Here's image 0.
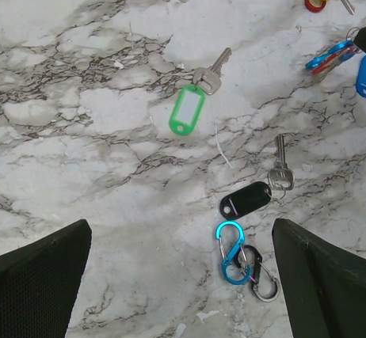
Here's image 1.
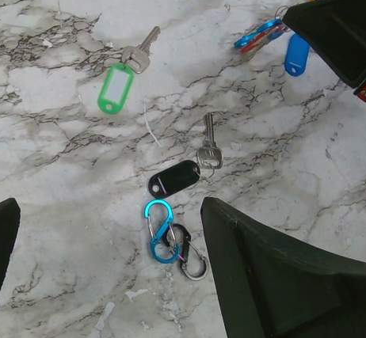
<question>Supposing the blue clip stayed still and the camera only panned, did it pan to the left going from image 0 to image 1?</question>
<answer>No</answer>
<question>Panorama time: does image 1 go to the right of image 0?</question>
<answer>Yes</answer>
